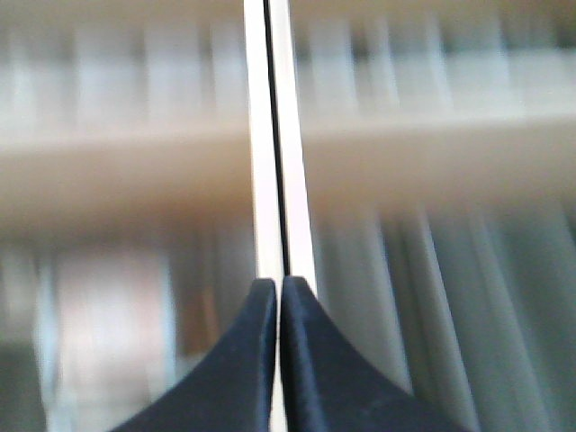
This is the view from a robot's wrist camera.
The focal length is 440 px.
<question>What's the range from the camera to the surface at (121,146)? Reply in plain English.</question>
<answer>41.6 cm.</answer>
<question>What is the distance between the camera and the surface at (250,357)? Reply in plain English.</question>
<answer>The camera is 7.9 cm from the surface at (250,357).</answer>
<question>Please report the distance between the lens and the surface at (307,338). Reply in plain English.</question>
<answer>It's 8.6 cm away.</answer>
